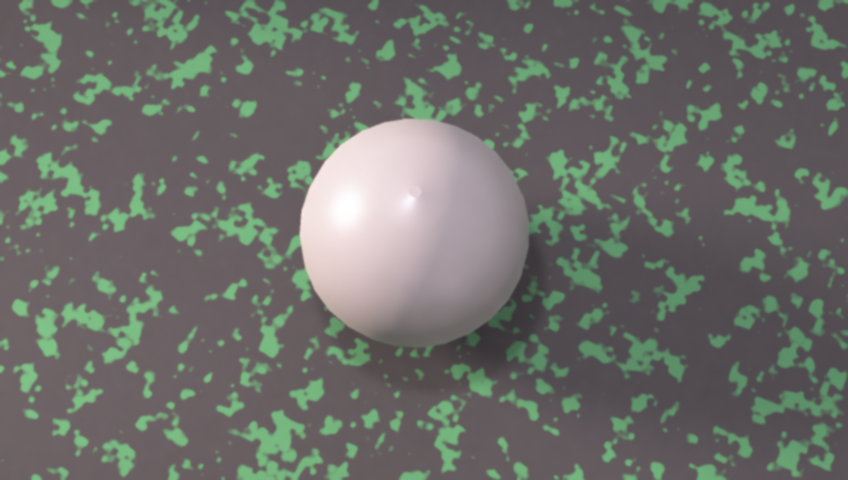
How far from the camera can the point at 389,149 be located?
0.449 meters

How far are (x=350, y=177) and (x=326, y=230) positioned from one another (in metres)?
0.017

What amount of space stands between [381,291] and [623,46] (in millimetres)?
151

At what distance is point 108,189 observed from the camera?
0.517 meters

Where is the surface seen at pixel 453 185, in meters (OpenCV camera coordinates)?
(0.009, -0.016, 0.443)

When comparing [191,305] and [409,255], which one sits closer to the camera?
[409,255]

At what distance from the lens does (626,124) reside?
527 millimetres

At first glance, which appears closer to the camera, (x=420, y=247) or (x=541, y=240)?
(x=420, y=247)

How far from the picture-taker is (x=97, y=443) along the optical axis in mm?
488

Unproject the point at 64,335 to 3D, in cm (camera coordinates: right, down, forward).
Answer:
(-12.0, 3.2, 50.0)

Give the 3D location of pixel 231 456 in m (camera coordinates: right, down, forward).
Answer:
(-0.062, 0.070, 0.487)

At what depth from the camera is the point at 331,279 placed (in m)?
0.453

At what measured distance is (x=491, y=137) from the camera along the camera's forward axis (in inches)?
20.67

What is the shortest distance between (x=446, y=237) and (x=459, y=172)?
21 millimetres

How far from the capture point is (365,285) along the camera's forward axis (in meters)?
0.445

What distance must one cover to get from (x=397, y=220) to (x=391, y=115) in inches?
3.81

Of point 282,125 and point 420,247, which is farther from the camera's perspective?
point 282,125

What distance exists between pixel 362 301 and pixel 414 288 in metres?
0.018

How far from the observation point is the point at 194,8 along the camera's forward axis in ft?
1.774

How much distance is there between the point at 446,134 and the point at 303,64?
9.7 centimetres

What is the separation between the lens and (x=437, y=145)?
0.450 m
